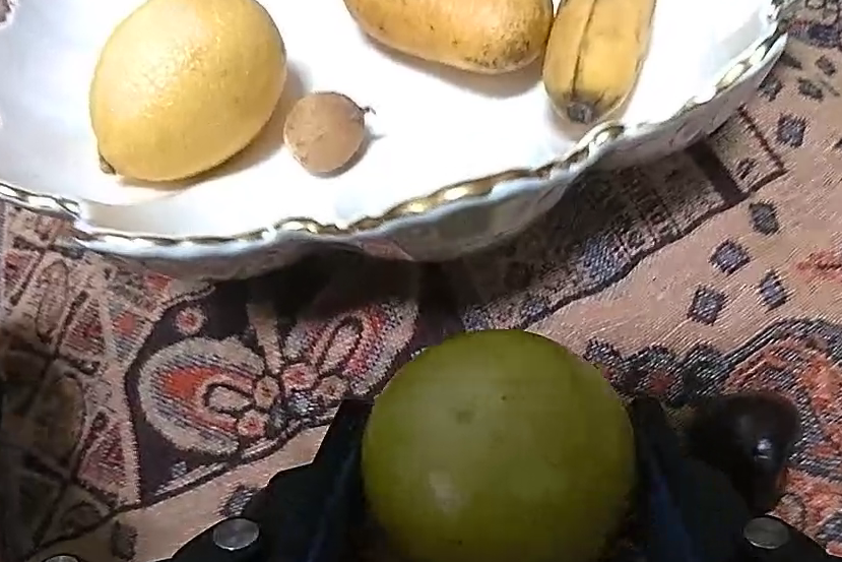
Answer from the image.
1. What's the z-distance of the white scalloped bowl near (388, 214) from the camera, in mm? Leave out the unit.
96
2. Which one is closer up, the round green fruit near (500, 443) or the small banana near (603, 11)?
round green fruit
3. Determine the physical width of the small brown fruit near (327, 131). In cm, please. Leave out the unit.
2.4
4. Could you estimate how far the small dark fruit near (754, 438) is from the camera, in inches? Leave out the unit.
4.6
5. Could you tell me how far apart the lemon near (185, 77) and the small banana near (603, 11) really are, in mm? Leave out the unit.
110
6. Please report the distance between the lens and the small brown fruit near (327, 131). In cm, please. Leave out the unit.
16.4
